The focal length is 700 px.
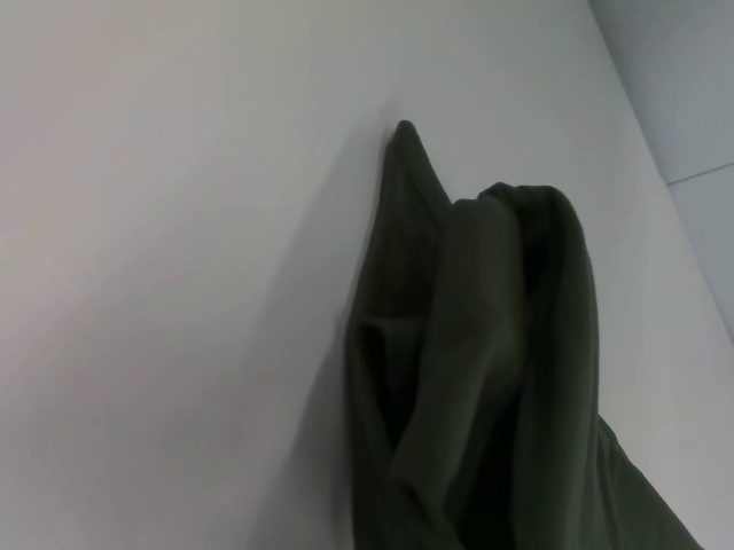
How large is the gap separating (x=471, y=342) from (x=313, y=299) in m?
0.052

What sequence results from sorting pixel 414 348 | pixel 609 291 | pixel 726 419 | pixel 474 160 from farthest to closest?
pixel 726 419 → pixel 609 291 → pixel 474 160 → pixel 414 348

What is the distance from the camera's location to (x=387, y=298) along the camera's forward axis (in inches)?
9.88

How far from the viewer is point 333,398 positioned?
216mm

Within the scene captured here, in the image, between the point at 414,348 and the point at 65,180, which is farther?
the point at 414,348

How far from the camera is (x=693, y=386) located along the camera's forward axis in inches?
28.68

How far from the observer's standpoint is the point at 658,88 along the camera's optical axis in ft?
2.865

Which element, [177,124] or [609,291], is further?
[609,291]

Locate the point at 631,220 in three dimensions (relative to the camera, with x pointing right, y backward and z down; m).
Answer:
(0.270, -0.700, -0.059)

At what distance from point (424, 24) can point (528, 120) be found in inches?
5.60

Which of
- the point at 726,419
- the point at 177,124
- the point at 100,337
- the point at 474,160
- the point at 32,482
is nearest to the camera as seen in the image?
the point at 32,482

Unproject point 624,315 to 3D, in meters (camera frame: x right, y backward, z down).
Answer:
(0.211, -0.561, 0.029)

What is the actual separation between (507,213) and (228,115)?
0.299 feet

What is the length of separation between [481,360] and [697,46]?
0.787 metres

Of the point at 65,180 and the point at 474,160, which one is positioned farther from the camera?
the point at 474,160

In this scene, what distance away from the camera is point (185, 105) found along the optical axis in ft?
0.641

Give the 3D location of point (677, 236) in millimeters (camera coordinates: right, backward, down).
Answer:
(418, -929, -57)

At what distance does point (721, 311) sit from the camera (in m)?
1.084

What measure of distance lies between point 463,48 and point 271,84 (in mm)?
212

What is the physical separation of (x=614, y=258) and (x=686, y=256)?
41.7 centimetres

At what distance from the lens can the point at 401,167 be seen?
0.288 m

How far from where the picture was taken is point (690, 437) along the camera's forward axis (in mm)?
652

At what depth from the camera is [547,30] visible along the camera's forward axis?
2.010 feet
